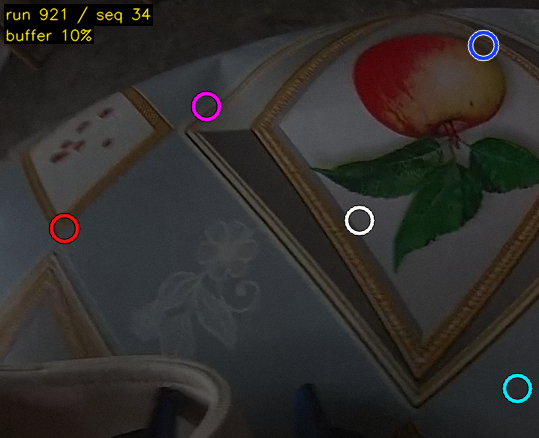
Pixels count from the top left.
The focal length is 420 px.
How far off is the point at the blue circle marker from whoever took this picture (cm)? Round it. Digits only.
13
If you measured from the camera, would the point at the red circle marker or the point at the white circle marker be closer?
point at the white circle marker
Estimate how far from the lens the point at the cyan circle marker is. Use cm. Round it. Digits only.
9
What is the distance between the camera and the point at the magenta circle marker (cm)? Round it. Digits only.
15
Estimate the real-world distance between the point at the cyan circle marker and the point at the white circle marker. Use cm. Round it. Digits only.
6
